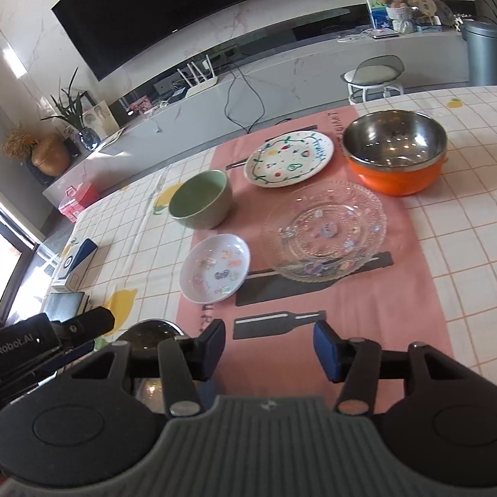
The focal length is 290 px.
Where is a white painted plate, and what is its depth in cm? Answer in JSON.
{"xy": [288, 159], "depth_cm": 43.8}
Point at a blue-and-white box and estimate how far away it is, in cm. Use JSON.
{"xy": [72, 268], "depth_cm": 46.8}
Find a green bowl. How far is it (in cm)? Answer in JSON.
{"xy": [205, 190], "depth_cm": 42.4}
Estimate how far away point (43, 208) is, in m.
1.94
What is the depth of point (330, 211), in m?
0.35
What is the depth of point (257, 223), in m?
0.38
